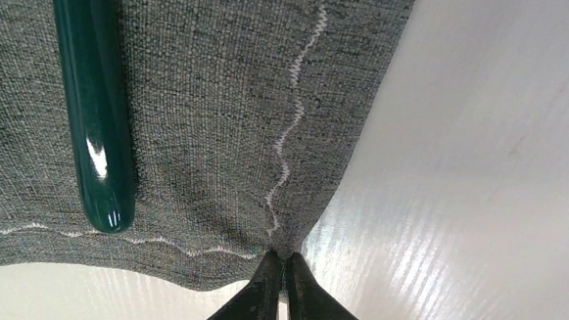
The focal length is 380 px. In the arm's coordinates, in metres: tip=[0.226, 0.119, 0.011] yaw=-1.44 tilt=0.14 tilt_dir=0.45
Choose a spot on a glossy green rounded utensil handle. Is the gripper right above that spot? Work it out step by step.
Glossy green rounded utensil handle: at (83, 2)
Spot straight below the gripper: (283, 258)
Gap right in the image ≈ -0.043 m
Gap up in the image ≈ 0.091 m
Image right, in the arm's axes = (cos(yaw), sin(yaw)) = (cos(-1.44), sin(-1.44)) = (0.130, -0.991)
Image up, in the arm's axes = (-sin(yaw), cos(yaw)) = (0.991, 0.130)
Move = gap right × image right + gap up × image up = -0.043 × (0.130, -0.991) + 0.091 × (0.991, 0.130) = (0.085, 0.054) m
Goal = tip + move = (0.226, 0.119) + (0.085, 0.054) = (0.311, 0.173) m
Distance to move = √(0.085² + 0.054²) = 0.101 m
Lined up (within 0.02 m)? 0.101 ≥ 0.02, so no
